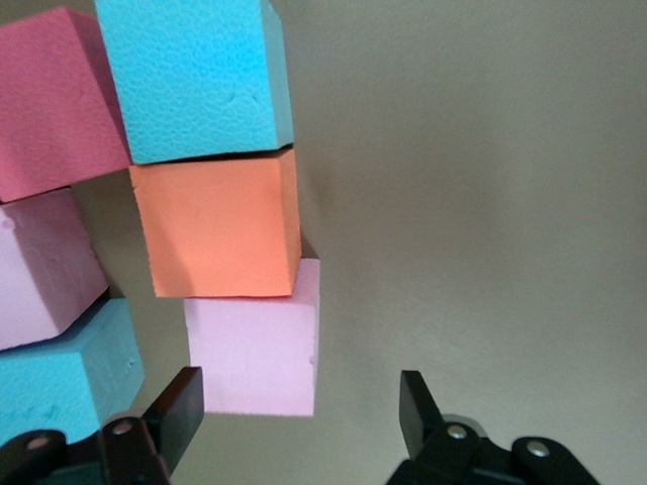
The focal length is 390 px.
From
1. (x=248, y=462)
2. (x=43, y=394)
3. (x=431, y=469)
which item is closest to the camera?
(x=431, y=469)

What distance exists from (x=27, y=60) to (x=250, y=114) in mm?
86

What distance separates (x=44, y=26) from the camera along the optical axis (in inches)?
5.62

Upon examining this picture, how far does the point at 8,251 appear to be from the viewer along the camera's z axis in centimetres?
16.8

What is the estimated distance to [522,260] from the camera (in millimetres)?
227

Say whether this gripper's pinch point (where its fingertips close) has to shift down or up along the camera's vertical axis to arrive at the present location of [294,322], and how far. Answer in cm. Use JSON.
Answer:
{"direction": "up", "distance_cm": 2.8}

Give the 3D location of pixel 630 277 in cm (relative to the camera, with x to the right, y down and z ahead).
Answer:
(17.9, 1.8, 22.9)

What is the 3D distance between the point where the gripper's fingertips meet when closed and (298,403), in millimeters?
29

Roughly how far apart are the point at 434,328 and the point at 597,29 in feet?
0.583

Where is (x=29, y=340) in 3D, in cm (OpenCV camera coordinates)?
(-13.8, 4.3, 18.1)

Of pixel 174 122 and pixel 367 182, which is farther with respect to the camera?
pixel 367 182

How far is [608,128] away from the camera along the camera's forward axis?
0.670ft

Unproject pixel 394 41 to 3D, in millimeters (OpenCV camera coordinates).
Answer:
(34, -102, 193)

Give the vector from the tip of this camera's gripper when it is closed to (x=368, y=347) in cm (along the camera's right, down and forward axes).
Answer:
(3.7, 0.1, 8.2)

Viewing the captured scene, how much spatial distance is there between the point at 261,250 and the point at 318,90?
92 millimetres

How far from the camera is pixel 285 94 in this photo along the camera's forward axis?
0.609ft

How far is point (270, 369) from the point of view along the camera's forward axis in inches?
7.27

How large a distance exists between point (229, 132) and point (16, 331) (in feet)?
0.451

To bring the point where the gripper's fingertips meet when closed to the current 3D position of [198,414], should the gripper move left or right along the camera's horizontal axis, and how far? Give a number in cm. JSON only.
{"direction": "left", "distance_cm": 3.9}

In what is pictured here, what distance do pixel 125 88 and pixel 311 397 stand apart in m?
0.155

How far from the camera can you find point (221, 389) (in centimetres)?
18.9

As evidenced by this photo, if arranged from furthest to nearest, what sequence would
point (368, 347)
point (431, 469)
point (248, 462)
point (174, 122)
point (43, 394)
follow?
point (248, 462) > point (368, 347) > point (43, 394) > point (174, 122) > point (431, 469)

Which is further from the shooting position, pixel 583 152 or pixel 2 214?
pixel 583 152

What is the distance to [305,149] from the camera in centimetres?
21.0

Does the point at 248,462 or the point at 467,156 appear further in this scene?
the point at 248,462

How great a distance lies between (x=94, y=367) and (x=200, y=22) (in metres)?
0.167

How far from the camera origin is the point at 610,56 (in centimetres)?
19.4
